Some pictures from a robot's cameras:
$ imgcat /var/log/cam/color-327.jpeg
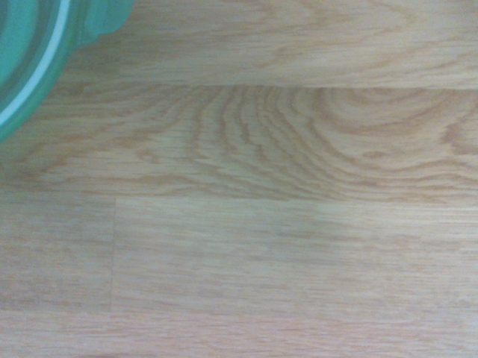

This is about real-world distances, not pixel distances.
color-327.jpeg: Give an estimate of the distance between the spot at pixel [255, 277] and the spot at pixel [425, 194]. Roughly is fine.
Around 8 cm.
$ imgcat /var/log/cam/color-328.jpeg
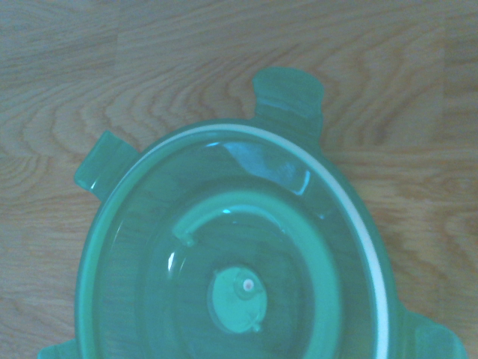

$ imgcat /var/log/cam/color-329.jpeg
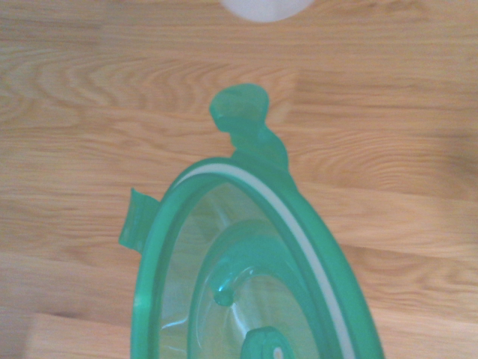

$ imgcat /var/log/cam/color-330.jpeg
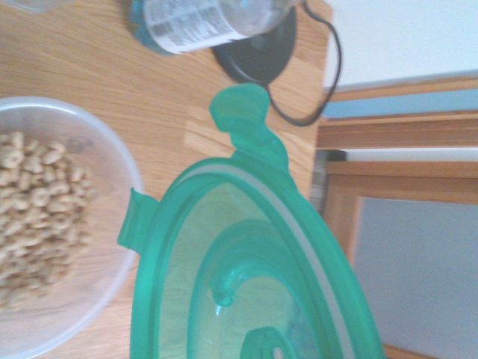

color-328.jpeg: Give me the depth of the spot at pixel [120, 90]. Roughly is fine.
Its depth is about 28 cm.
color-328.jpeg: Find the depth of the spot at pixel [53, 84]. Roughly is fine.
Around 32 cm.
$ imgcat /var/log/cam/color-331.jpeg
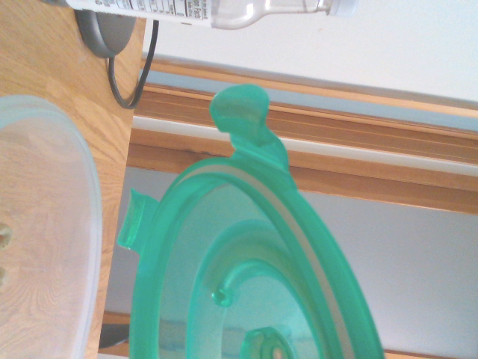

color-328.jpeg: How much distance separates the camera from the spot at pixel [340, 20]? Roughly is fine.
Estimated at 20 cm.
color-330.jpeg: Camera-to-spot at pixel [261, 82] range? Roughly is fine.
Looks like 53 cm.
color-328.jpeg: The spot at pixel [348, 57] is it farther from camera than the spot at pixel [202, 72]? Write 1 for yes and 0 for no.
0
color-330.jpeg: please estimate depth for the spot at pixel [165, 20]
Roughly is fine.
It's about 37 cm away.
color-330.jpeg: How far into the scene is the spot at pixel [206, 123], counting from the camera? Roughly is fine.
49 cm.
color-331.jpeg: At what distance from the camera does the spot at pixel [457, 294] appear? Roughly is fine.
Its depth is about 181 cm.
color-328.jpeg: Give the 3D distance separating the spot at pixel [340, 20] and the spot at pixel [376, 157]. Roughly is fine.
approx 6 cm
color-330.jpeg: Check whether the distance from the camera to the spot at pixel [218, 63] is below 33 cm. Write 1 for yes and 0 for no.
0
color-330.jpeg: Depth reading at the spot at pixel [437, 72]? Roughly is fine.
That's 89 cm.
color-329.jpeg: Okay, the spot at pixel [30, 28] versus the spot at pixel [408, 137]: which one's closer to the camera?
It looks like the spot at pixel [408, 137] is nearer.
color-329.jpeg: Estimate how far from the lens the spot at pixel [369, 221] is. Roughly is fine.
Close to 39 cm.
